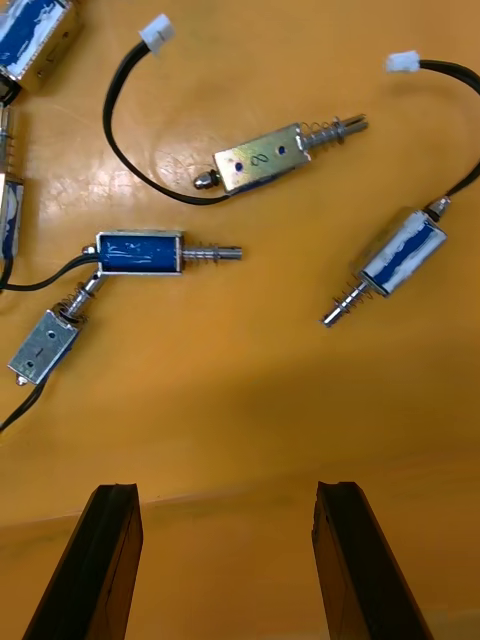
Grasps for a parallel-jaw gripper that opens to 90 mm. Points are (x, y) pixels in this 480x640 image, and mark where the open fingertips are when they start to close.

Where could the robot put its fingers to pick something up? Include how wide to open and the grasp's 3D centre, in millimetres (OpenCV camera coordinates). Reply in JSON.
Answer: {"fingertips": [[262, 103], [295, 208]], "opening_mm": 38, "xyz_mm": [18, -55, 141]}

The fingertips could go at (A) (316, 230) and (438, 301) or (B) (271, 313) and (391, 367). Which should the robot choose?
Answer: A

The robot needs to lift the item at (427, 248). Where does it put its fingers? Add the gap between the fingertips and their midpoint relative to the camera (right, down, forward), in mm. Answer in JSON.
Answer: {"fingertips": [[342, 233], [416, 294]], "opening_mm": 39, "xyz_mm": [58, -18, 151]}

